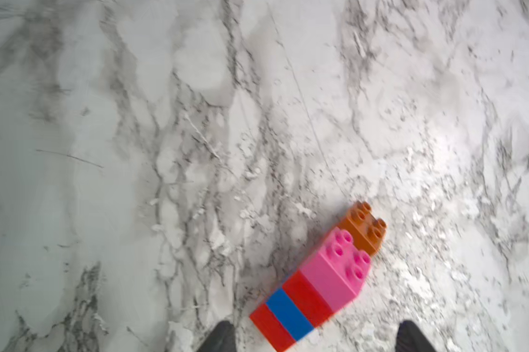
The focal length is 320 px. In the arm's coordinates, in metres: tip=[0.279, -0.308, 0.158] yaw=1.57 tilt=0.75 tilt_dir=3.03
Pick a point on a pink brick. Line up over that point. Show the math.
Pink brick: at (336, 267)
Where the gripper would land: (295, 295)
Error right in the picture ≈ 0.023 m
Error up in the picture ≈ 0.015 m
Picture right, in the arm's axes = (cos(yaw), sin(yaw)) = (cos(1.57), sin(1.57)) = (0.001, 1.000)
Picture up, in the arm's axes = (-sin(yaw), cos(yaw)) = (-1.000, 0.001)
Move = error right * picture right + error up * picture up = 0.023 * (0.001, 1.000) + 0.015 * (-1.000, 0.001) = (-0.015, 0.023) m
Goal = tip + move = (0.279, -0.308) + (-0.015, 0.023) = (0.264, -0.285) m
Length of the move = sqrt((-0.015)^2 + 0.023^2) = 0.027 m
Lined up already (within 0.02 m)? 0.027 >= 0.02, so no
